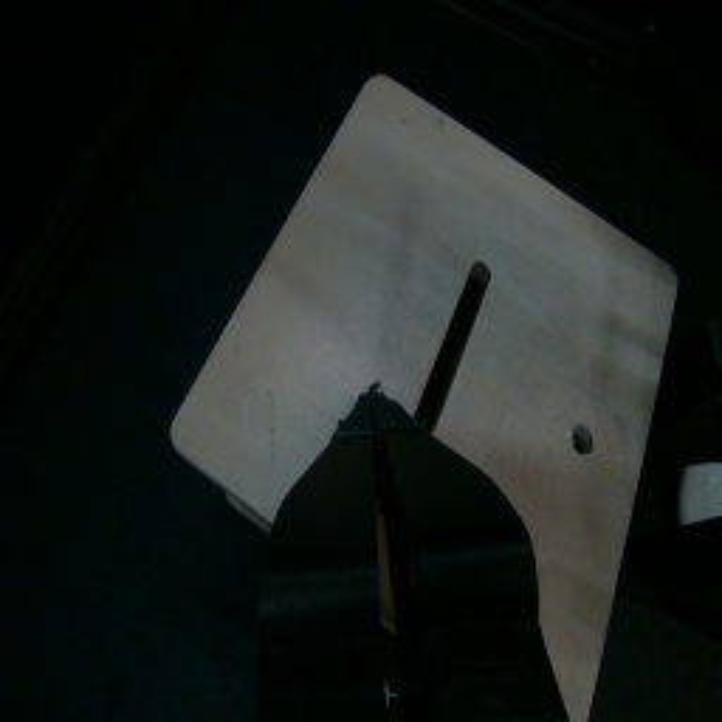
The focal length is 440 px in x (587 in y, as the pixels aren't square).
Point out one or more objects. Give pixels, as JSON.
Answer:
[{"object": "top panel", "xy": [427, 339]}]

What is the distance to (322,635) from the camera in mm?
71

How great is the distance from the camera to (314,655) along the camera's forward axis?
0.234 ft

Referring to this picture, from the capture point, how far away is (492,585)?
75 millimetres

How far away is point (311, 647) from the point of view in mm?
71
